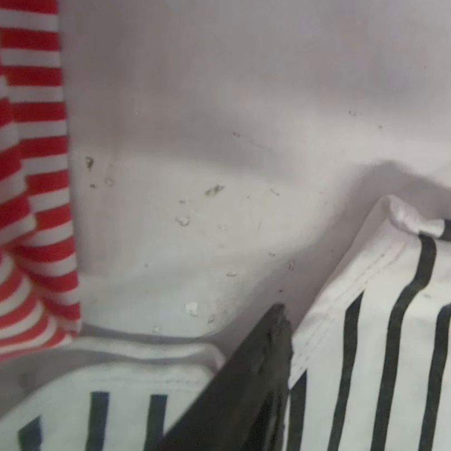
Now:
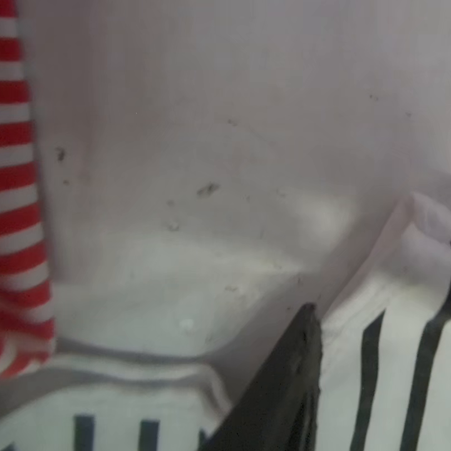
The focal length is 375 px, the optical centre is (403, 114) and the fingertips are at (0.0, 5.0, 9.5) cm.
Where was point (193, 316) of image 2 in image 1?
[198, 300]
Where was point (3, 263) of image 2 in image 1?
[43, 253]
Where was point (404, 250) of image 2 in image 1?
[380, 241]
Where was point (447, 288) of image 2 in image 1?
[414, 271]
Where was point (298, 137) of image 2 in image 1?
[290, 144]
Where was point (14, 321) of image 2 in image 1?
[50, 302]
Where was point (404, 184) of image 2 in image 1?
[379, 185]
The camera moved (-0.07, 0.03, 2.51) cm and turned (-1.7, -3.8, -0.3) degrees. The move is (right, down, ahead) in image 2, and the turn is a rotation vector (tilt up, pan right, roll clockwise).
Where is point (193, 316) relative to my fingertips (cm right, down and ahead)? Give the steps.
Same point in image 1: (198, 300)
Lens distortion: small
With the camera's turn undone = (198, 300) rotated by (1.7, 3.8, 0.3) degrees = (231, 280)
Parallax in x = 231 - 193 = 38 px
Pixels from centre = 231 - 403 = -172 px
Depth = (focal length * move right - pixels from centre * move ahead) / parallax = (375 * (-0.07) - (-172) * 2.51) / 38 = (-26.25 - (-431.72)) / 38 = 405.47 / 38 = 10.7 cm
Right of the camera ~ -6.0 cm
Down from the camera ~ 5.4 cm
From the fingertips = (right, down, depth) - fingertips = (-6.0, 5.4, 10.7) - (0.0, 5.0, 9.5) = (-6.0, 0.4, 1.2) cm
Between the fingers? no
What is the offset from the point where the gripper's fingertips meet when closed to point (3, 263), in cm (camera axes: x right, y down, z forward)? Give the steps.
Same point in image 1: (43, 253)
Lens distortion: small
With the camera's turn undone = (43, 253) rotated by (1.7, 3.8, 0.3) degrees = (91, 231)
Parallax in x = 91 - 3 = 88 px
Pixels from centre = 91 - 403 = -312 px
Depth = (focal length * move right - pixels from centre * move ahead) / parallax = (375 * (-0.07) - (-312) * 2.51) / 88 = (-26.25 - (-783.12)) / 88 = 756.87 / 88 = 8.6 cm
Right of the camera ~ -9.2 cm
Down from the camera ~ 3.2 cm
From the fingertips = (right, down, depth) - fingertips = (-9.2, 3.2, 8.6) - (0.0, 5.0, 9.5) = (-9.2, -1.8, -0.9) cm
Between the fingers? no
